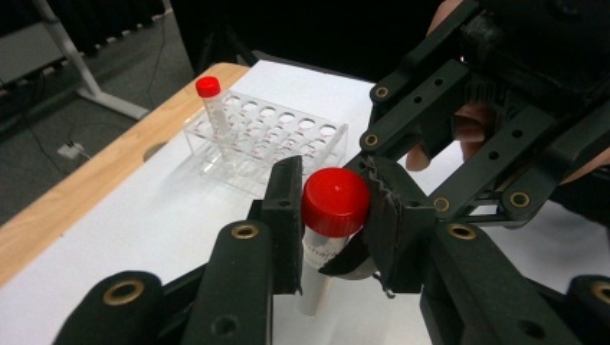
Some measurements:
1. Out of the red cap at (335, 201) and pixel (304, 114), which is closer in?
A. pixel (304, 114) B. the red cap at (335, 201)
B
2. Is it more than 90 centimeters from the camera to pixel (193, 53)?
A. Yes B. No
A
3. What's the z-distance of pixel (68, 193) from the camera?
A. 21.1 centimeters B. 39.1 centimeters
B
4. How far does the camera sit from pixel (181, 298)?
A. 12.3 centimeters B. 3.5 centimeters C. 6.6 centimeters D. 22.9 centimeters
C
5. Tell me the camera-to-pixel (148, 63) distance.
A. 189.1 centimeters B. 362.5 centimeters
A
